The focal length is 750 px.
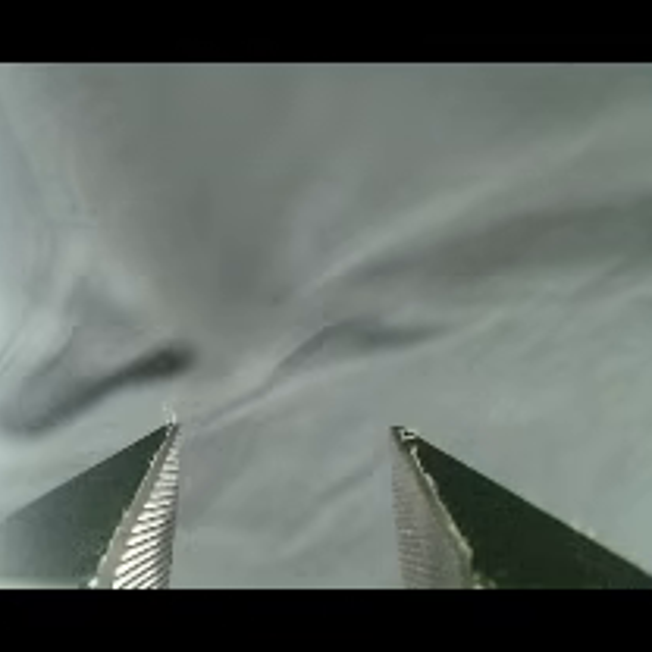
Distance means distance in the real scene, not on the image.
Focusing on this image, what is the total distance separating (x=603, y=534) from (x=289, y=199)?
208mm

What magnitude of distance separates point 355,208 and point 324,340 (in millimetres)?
42

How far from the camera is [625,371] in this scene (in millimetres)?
243

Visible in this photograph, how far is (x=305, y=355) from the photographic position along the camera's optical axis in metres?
0.214

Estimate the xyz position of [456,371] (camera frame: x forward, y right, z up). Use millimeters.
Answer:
(226, 39, -14)

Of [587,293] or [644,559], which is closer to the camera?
[587,293]

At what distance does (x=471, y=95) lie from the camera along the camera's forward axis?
0.581ft

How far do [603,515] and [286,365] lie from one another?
0.157m

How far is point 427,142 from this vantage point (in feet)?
0.598

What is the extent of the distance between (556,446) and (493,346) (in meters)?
0.060

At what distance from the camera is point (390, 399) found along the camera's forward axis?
228mm

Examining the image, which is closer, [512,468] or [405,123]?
[405,123]

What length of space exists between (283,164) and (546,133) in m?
0.065

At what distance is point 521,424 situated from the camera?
0.817 ft

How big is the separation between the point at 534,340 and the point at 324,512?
9.1 centimetres

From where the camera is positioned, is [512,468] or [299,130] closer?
[299,130]

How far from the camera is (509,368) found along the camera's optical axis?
0.755 feet

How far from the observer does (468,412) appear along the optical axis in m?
0.239

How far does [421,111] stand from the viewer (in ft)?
0.581

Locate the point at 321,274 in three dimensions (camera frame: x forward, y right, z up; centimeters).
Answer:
(19.9, -0.1, 1.4)

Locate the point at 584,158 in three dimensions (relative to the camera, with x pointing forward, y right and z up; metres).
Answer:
(0.194, 0.066, 0.043)
